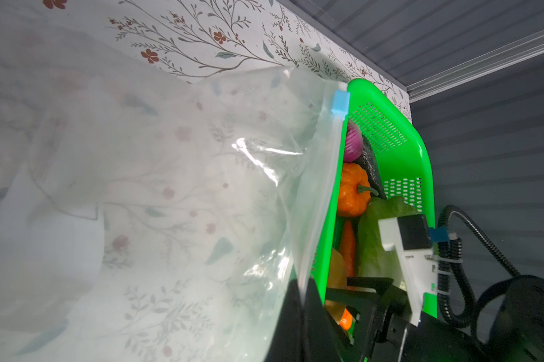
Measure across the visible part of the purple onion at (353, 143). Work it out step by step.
Actual size ≈ 5.2 cm
Edges: (352, 161), (356, 125)
Size in pixels = sqrt((356 - 352)^2 + (161 - 125)^2) = 36 px
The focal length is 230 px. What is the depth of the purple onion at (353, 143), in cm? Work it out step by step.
Depth = focal length * actual size / size in pixels = 230 * 5.2 / 36 = 33.2 cm
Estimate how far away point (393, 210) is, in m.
0.34
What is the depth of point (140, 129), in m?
0.22
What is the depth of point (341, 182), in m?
0.33
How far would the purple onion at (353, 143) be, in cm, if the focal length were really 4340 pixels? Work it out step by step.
Depth = focal length * actual size / size in pixels = 4340 * 5.2 / 36 = 626.9 cm
